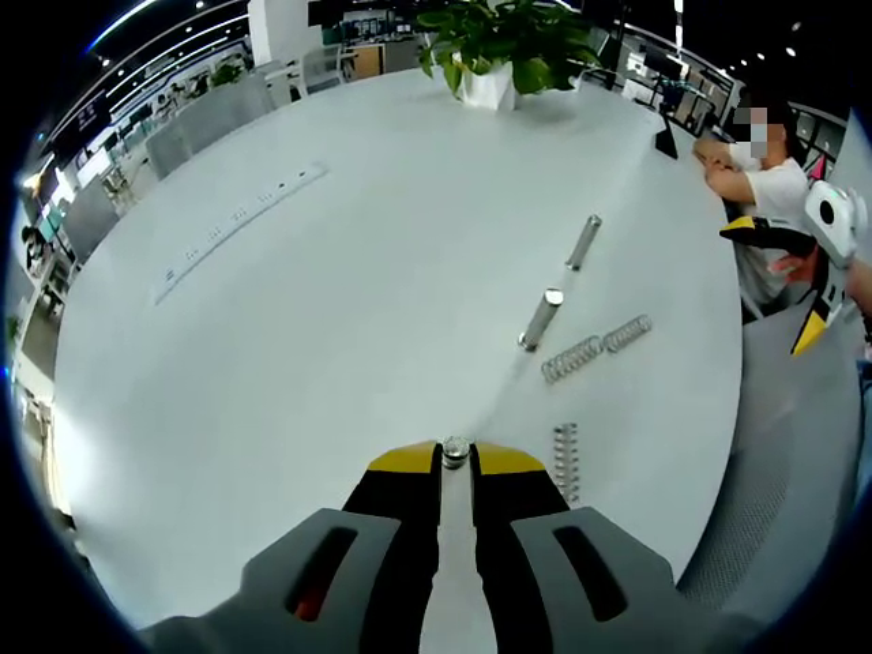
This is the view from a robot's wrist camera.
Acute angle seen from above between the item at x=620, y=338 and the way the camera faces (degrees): 70
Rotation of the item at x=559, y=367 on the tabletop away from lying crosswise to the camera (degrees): 24
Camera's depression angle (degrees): 60
